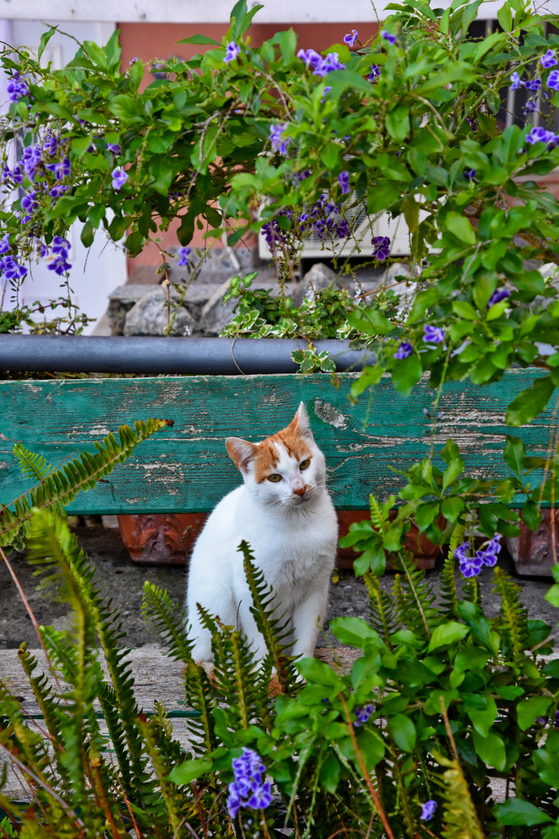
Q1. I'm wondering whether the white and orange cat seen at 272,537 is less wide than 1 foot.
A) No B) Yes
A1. B

